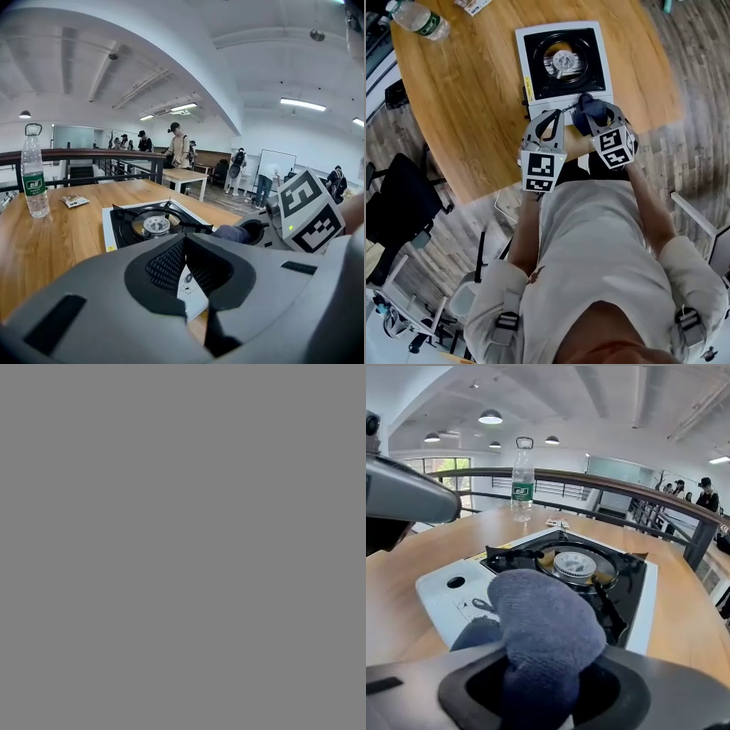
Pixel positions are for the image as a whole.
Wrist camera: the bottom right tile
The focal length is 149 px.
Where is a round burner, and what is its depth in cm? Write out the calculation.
Pixel: (577, 563)
Endpoints: (553, 561), (594, 573)
Size in the image = √((594 − 553)² + (573 − 561)²) = 43 px
Physical size ≈ 6.4 cm
Distance = focal length × physical size / size in the image = 149 × 6.4 / 43 = 22.2 cm
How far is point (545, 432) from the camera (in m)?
4.578
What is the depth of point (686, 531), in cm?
104.8
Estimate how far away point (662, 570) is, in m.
0.414
